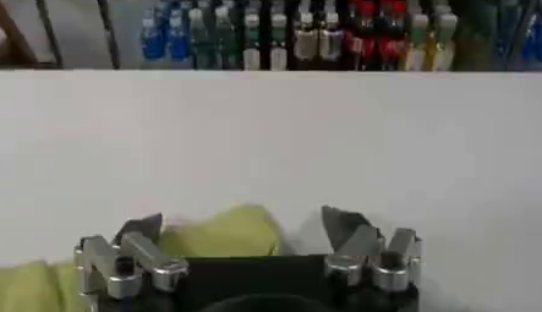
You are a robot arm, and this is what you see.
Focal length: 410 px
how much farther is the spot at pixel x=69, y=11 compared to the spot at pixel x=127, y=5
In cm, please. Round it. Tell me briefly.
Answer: Around 59 cm deeper.
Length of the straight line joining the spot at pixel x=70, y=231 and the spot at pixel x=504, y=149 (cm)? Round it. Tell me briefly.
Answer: Around 28 cm, point to point.
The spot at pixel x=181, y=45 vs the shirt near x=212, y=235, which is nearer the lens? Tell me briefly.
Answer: The shirt near x=212, y=235 is closer to the camera.
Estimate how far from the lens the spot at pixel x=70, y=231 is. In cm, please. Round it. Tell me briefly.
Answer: 22 cm, roughly.
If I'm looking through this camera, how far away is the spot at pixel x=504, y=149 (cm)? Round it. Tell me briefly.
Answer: Around 28 cm.
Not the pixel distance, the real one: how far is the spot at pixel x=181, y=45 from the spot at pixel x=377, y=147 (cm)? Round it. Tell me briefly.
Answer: The distance is about 95 cm.
